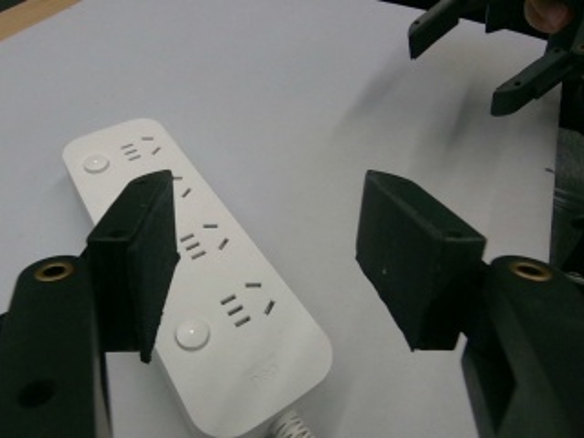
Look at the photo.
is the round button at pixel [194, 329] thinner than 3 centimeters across yep
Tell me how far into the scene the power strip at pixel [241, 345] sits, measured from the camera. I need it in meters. approximately 0.172 meters
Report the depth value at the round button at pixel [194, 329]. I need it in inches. approximately 6.9 inches
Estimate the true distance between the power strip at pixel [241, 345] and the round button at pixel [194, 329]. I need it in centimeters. approximately 2.2 centimeters
